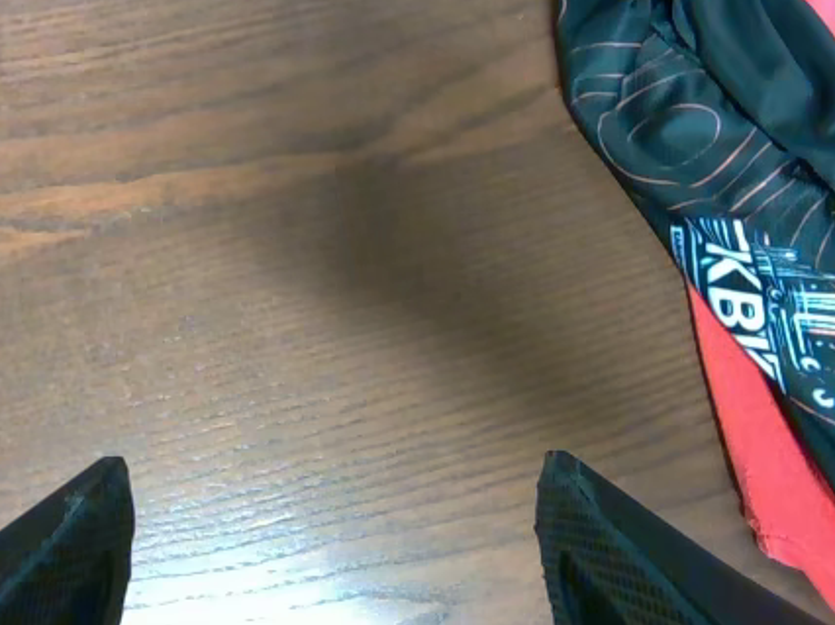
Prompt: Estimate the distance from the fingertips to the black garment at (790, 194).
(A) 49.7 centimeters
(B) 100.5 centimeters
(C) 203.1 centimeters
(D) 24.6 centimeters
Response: (D) 24.6 centimeters

